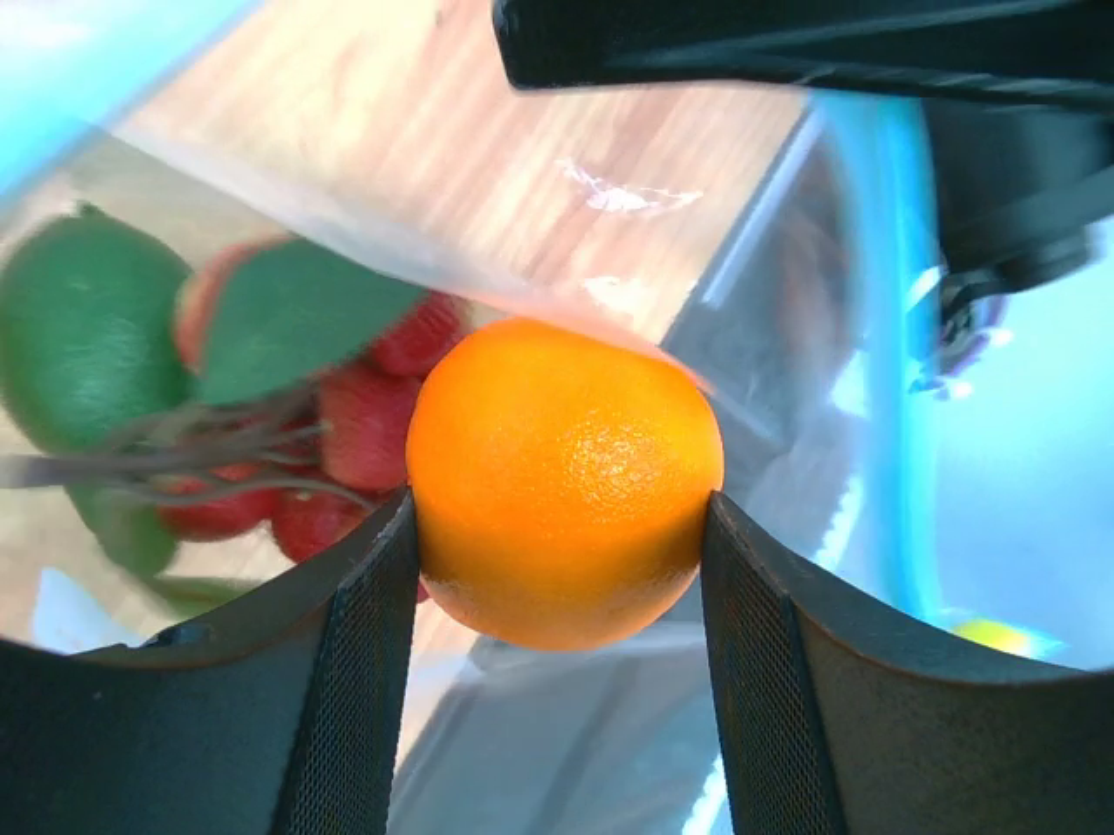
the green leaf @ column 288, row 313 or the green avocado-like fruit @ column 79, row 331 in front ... green leaf
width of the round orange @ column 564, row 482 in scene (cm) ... 6.0
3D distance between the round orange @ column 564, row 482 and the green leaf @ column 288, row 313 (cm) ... 8.4
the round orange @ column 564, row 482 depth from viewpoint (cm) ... 12.0
